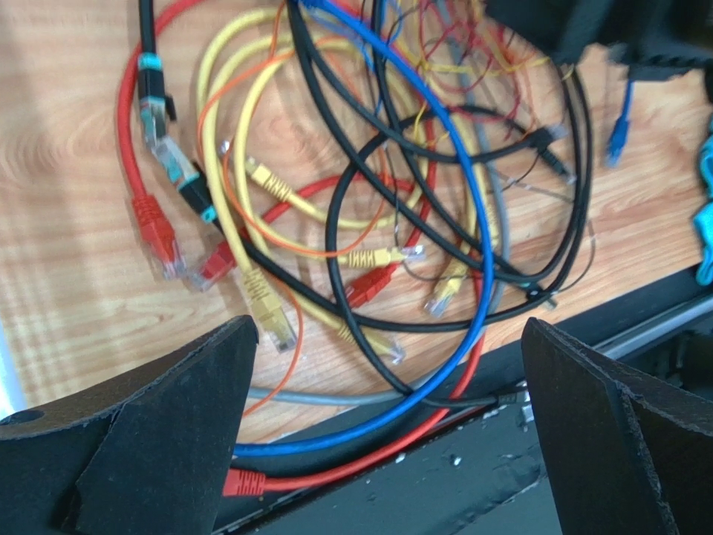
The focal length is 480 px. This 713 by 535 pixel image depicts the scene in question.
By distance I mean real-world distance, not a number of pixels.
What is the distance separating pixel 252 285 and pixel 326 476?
12.1 centimetres

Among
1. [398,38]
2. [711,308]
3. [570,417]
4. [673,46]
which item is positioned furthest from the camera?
[711,308]

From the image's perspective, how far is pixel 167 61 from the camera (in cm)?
26.0

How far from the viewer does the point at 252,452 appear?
250 millimetres

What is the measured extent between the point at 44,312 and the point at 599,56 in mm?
462

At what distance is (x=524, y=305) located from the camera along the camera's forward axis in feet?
1.117

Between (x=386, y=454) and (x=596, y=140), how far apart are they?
318mm

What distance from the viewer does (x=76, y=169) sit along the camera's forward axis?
23.8 cm

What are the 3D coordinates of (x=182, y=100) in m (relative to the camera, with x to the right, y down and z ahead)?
(-0.091, -0.088, 0.261)

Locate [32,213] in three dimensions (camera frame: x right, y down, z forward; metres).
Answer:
(-0.147, -0.024, 0.229)

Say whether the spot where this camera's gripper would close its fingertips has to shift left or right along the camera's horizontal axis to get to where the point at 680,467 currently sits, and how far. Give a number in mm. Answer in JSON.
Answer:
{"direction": "right", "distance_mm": 36}

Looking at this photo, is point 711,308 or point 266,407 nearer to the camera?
point 266,407

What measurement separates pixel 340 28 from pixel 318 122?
6.3 centimetres

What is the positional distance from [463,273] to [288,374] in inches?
5.21

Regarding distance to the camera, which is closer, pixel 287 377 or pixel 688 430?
pixel 688 430

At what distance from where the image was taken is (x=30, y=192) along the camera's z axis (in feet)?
0.753

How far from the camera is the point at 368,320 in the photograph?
0.906ft

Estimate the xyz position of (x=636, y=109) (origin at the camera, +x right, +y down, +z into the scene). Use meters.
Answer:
(0.266, -0.150, 0.438)

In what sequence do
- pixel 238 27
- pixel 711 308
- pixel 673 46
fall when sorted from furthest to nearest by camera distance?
pixel 711 308
pixel 238 27
pixel 673 46

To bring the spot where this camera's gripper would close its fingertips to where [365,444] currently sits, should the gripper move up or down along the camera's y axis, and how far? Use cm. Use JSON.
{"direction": "down", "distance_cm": 8.8}

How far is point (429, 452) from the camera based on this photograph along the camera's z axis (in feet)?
1.005

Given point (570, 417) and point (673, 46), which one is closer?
point (570, 417)

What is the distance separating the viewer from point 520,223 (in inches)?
14.14

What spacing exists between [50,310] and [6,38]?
12.6cm

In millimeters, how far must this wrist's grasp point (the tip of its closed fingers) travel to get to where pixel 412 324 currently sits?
144

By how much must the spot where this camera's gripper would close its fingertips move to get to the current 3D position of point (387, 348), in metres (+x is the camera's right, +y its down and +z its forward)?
(0.008, 0.026, 0.131)

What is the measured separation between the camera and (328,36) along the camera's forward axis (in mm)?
300
